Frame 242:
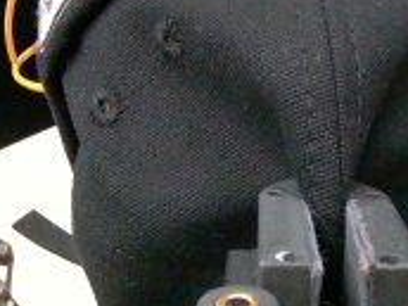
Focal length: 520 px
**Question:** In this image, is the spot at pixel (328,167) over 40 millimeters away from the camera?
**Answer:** Yes

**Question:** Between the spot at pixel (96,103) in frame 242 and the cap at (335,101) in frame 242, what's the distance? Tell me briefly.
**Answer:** Roughly 66 millimeters in a straight line.

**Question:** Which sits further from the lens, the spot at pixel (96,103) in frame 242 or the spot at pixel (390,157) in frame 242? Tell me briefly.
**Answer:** I think the spot at pixel (96,103) in frame 242.

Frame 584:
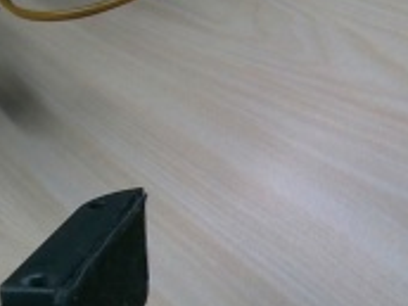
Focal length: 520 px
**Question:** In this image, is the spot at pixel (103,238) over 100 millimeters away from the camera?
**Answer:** No

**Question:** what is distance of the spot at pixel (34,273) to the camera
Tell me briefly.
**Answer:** Estimated at 71 millimeters.

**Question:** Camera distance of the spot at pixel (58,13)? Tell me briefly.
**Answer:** The camera is 337 millimeters from the spot at pixel (58,13).

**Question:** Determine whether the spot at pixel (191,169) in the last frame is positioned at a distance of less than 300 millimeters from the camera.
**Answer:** Yes

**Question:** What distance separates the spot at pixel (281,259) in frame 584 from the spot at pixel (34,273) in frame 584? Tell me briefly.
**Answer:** Roughly 123 millimeters.

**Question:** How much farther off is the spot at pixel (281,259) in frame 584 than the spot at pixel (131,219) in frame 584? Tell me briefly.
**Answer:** Just about 93 millimeters.

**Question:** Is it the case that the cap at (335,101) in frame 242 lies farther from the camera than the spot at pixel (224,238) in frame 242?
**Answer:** No

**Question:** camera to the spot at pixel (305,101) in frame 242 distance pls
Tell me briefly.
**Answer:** Looks like 97 millimeters.

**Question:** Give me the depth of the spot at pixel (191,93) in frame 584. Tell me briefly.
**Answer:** 255 millimeters from the camera.

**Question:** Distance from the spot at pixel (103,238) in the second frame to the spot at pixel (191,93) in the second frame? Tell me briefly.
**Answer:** Around 181 millimeters.

